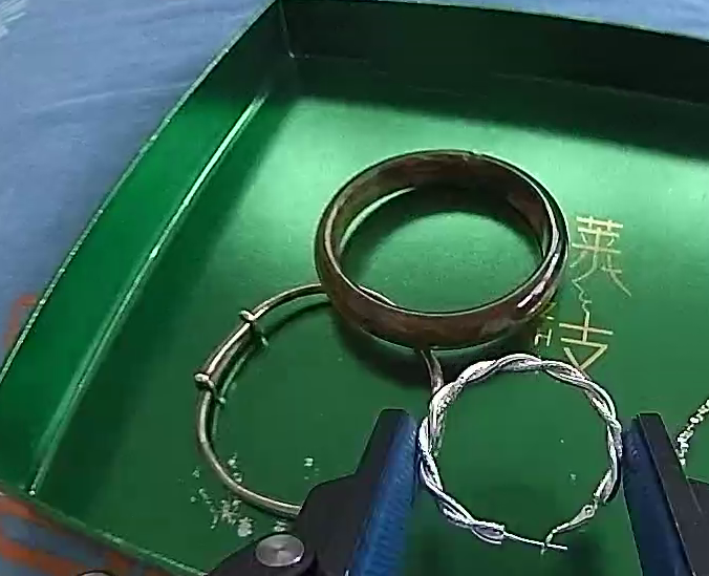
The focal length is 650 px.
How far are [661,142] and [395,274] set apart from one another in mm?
112

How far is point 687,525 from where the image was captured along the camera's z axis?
7.4 cm

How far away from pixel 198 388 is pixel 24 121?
0.674 ft

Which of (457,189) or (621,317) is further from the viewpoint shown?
(457,189)

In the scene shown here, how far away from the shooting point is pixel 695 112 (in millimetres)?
222

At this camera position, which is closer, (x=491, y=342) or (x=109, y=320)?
(x=491, y=342)

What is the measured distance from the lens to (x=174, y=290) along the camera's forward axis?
0.689 feet

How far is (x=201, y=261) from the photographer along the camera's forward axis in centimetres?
21.6

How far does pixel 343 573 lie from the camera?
76 millimetres

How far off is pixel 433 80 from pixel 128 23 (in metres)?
0.200

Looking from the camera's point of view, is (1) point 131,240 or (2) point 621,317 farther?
(1) point 131,240

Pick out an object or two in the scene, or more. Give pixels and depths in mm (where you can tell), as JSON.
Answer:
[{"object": "wide brown bangle", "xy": [439, 247]}, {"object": "twisted silver hoop", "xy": [522, 451]}, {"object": "thin silver bangle", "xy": [238, 395]}, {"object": "green tray", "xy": [158, 215], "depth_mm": 218}]

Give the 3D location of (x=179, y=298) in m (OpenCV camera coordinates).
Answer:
(-0.058, 0.004, 0.207)

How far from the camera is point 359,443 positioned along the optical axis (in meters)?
0.169

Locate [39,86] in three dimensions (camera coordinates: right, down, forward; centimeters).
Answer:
(-18.0, -10.4, 31.5)

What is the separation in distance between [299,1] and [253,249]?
4.58 inches

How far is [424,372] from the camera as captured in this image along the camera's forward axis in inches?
6.97

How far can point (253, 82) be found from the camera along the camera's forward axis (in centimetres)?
25.8
